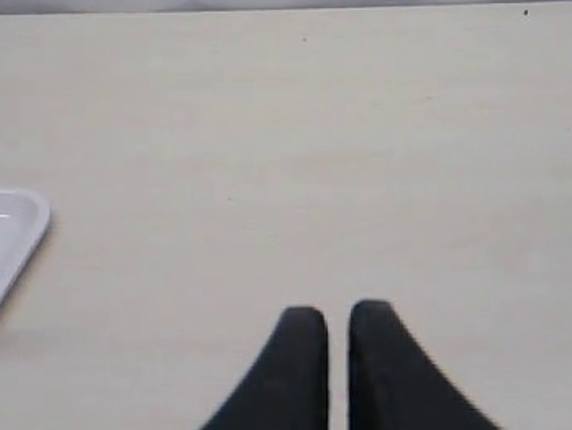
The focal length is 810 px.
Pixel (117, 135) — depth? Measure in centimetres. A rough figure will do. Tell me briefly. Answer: Looks like 53 cm.
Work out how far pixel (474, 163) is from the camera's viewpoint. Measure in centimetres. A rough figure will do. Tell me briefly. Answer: 49 cm.
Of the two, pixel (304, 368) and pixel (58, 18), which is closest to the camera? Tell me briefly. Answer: Pixel (304, 368) is closest.
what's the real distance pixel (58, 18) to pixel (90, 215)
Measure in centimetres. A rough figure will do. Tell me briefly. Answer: It's about 30 cm.
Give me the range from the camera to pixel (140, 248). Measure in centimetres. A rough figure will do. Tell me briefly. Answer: Roughly 43 cm.
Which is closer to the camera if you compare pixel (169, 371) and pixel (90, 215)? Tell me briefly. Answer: I'd say pixel (169, 371).
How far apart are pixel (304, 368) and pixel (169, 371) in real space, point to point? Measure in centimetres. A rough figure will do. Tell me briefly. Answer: I get 28 cm.
